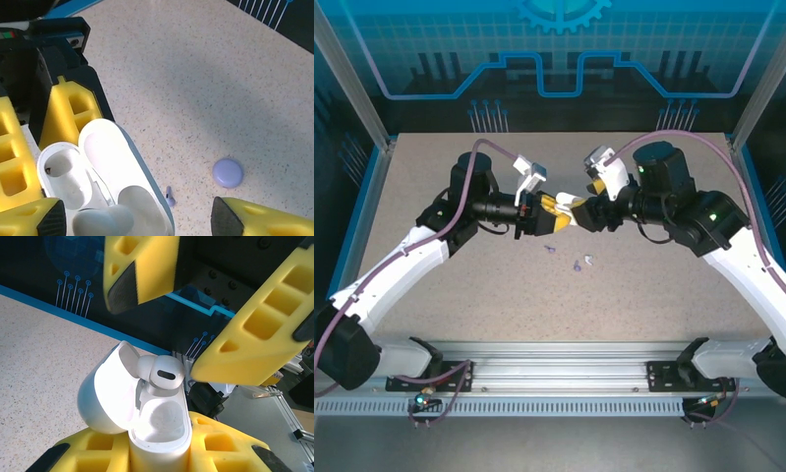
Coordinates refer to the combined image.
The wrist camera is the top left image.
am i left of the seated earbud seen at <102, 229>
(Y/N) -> N
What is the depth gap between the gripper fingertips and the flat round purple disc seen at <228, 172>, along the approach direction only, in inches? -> I'd say 11.3 in.
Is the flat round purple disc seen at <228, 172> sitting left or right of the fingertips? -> For the flat round purple disc seen at <228, 172>, it's right.
